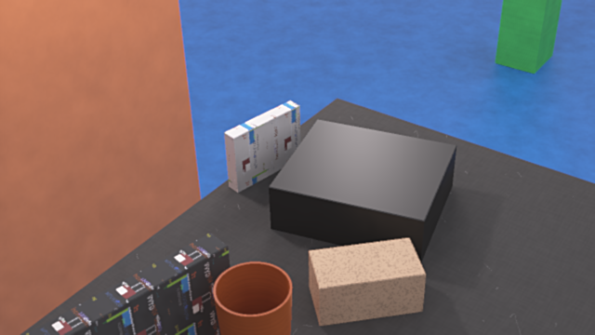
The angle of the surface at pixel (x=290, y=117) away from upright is 0 deg.
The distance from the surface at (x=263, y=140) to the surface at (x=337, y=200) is 13.9 cm.
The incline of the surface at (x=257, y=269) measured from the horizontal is 88 deg.
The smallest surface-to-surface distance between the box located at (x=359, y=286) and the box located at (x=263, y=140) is 16.9 cm.
